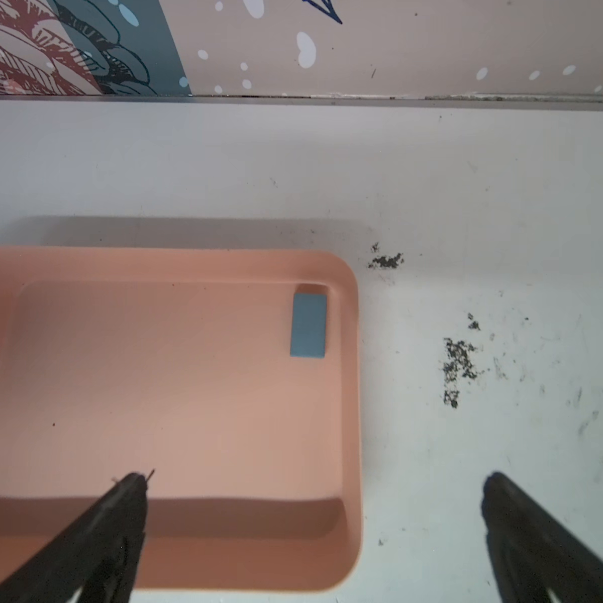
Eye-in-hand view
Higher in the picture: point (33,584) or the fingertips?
The fingertips.
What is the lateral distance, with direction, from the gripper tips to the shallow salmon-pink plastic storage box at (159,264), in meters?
Left by 0.114 m.
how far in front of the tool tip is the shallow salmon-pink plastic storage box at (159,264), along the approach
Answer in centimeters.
16.6 cm.
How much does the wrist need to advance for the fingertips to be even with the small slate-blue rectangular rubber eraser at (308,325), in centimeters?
15.0 cm.
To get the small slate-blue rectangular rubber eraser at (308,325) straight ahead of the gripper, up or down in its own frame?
Down.
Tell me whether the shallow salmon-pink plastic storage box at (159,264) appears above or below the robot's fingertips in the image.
Above.
